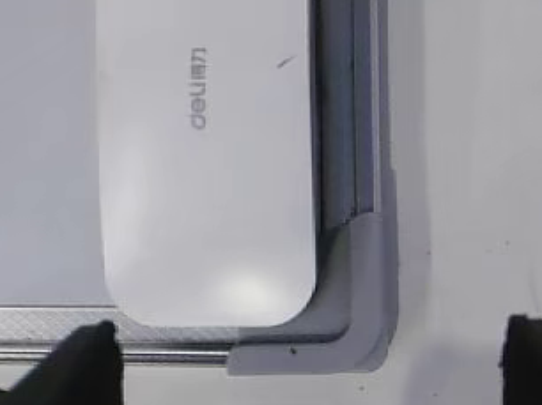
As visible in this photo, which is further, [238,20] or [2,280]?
[2,280]

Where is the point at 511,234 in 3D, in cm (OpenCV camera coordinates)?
(7.5, 1.0, 26.9)

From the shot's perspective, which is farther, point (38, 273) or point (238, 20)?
point (38, 273)

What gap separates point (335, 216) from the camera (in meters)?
0.262

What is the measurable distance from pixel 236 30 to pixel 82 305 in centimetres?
10.2

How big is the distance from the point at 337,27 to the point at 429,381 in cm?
11.5

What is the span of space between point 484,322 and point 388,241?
40 millimetres

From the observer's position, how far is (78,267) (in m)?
0.281

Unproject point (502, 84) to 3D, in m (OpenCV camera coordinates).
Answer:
(0.073, -0.037, 0.269)

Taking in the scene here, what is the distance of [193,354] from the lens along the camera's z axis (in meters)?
0.267

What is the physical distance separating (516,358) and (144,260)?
15.3 centimetres

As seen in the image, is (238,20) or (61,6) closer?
(238,20)

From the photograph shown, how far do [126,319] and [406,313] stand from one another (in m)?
0.088

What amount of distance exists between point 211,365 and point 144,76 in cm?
8.9

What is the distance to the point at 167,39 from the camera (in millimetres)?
245

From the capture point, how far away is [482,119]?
270mm

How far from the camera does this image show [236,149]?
0.786 ft

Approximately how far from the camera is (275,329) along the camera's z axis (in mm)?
263

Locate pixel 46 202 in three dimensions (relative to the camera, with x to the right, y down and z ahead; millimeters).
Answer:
(-72, 0, 285)

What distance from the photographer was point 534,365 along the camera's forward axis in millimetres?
103

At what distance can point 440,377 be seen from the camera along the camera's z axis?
0.273 meters
